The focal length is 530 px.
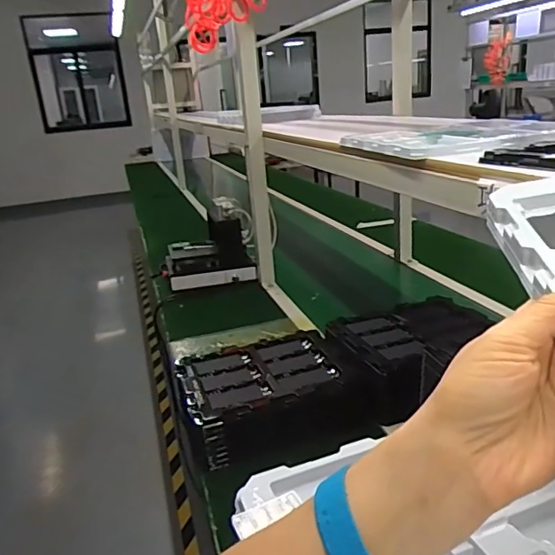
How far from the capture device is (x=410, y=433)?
244 millimetres

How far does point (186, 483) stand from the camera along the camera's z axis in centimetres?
178.7

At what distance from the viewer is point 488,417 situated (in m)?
0.230

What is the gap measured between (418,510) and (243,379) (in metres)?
0.664

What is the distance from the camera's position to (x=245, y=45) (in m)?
1.297

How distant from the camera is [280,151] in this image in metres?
1.386

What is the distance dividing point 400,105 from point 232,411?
3.327 feet

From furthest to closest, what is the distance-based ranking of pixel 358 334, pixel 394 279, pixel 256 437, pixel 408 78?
1. pixel 394 279
2. pixel 408 78
3. pixel 358 334
4. pixel 256 437

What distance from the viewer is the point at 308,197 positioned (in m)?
2.399

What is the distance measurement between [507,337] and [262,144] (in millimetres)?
1213

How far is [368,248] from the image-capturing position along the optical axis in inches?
66.00

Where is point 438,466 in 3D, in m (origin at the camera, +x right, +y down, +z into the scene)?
(0.071, 0.083, 0.232)

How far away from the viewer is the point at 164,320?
137.3cm

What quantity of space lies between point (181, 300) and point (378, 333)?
0.672 meters

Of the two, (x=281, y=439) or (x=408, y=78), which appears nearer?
(x=281, y=439)

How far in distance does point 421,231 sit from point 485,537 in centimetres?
134.4

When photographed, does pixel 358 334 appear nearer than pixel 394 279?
Yes

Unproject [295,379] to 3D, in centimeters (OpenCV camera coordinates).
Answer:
(3.0, 16.9, 87.2)

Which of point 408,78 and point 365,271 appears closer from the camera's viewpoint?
point 408,78

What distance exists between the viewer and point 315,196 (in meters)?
2.409

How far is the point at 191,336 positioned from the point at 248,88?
0.633 metres

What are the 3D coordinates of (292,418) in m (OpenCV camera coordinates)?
(0.023, 0.218, 0.816)

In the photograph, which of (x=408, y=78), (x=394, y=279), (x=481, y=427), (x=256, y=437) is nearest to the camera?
(x=481, y=427)
